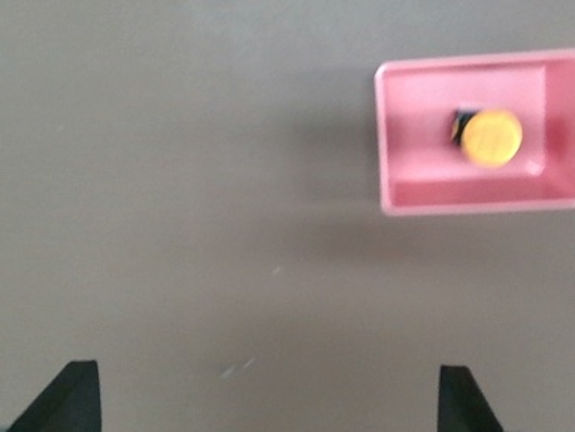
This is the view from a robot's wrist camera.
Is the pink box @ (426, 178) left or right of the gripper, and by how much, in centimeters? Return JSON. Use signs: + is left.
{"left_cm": -11.0}
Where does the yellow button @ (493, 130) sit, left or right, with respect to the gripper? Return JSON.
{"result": "right"}
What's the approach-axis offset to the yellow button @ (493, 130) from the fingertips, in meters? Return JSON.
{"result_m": 0.239}
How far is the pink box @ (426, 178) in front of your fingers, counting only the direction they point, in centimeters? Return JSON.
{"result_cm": 32.8}
